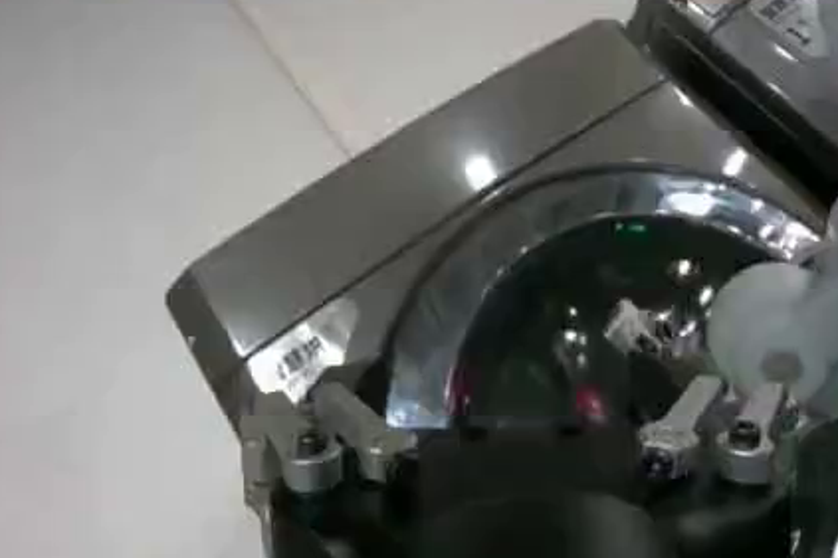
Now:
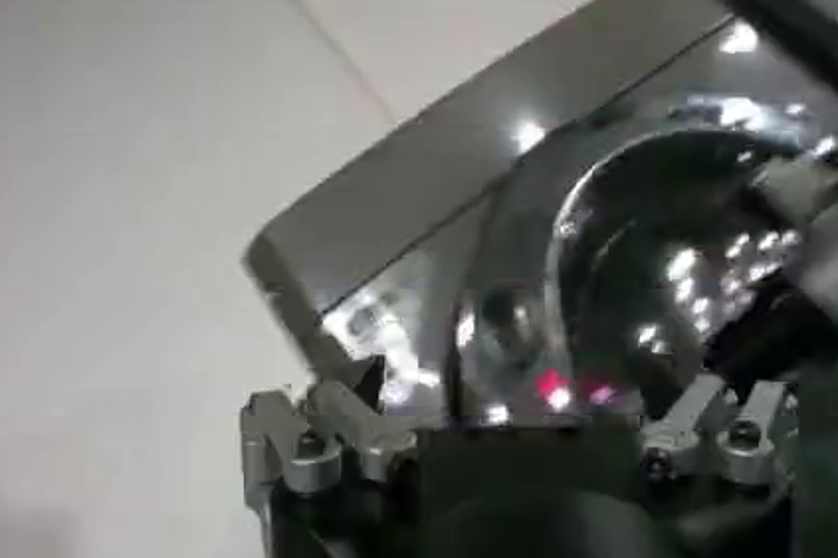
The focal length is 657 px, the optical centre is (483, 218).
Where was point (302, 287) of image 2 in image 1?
[224, 330]
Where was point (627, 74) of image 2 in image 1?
[562, 127]
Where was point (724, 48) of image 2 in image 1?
[657, 107]
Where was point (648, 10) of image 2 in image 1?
[587, 66]
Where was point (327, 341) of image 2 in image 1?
[249, 384]
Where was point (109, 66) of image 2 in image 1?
[50, 78]
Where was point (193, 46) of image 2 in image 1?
[140, 63]
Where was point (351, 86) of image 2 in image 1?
[301, 113]
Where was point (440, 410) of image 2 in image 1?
hidden
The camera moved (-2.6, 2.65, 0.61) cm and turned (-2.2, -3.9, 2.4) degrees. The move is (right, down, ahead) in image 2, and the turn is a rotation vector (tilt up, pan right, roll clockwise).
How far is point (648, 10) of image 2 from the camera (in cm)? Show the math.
In image 1: (587, 66)
Lens distortion: small
Corrected for the turn = (587, 66) rotated by (2.2, 3.9, -2.4) degrees = (627, 32)
Disparity in y = 32 - 10 = 22 px
Pixels from centre = 32 - 218 = -186 px
Depth = (focal length * move down - pixels from centre * move ahead) / disparity = (657 * 2.65 - (-186) * 0.61) / 22 = (1741.05 - (-113.46)) / 22 = 1854.51 / 22 = 84.3 cm
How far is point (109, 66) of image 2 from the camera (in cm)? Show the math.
In image 1: (50, 78)
Lens distortion: small
Corrected for the turn = (50, 78) rotated by (2.2, 3.9, -2.4) degrees = (103, 75)
Disparity in y = 75 - 66 = 9 px, too small to triangulate
Estimated depth ≈ 200.8 cm
